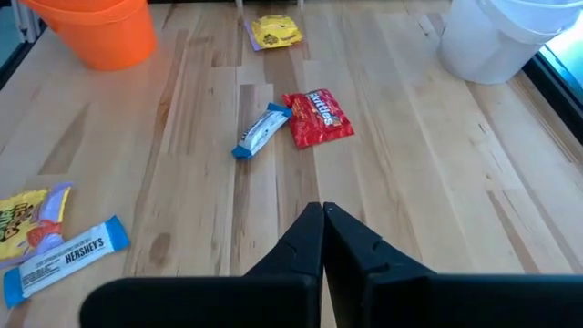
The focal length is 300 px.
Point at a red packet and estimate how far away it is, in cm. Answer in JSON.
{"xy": [321, 124], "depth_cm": 35.1}
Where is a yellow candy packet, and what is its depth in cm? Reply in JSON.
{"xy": [274, 32], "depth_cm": 45.2}
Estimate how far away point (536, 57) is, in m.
0.415
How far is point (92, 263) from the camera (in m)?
0.265
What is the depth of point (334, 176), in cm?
32.1
